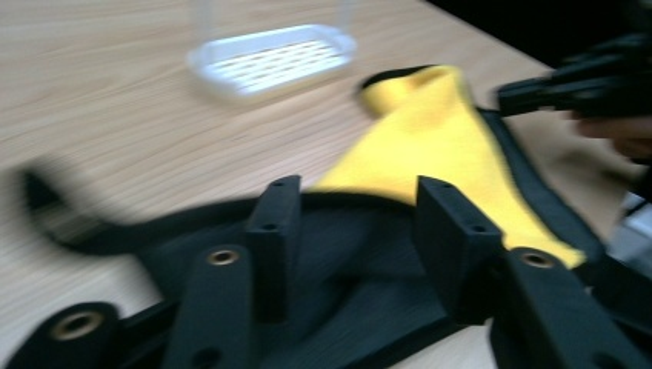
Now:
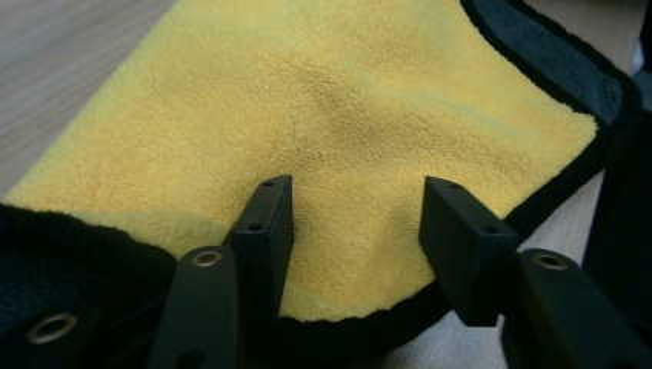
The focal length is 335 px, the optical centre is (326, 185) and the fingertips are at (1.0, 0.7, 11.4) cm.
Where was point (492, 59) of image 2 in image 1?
[519, 207]
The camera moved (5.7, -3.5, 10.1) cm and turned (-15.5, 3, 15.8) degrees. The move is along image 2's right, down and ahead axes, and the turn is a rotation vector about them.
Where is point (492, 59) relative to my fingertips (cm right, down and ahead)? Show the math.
Match in image 1: (519, 207)
Lens distortion: small
Corrected for the turn = (519, 207) rotated by (15.5, -3, -15.8) degrees = (490, 65)
Disparity in y = 65 − 59 = 6 px, too small to triangulate
Depth by eye ≈ 16.6 cm
Right of the camera = (x − centre x) × depth / focal length = (492 − 326) × 16.6 / 335 = 8.2 cm
Down from the camera = (y − centre y) × depth / focal length = (59 − 185) × 16.6 / 335 = -6.2 cm
Offset = (right, down, depth) − fingertips = (8.2, -6.2, 16.6) − (1.0, 0.7, 11.4) = (7.2, -6.9, 5.2) cm
Would the fingertips close on that exact spot? no
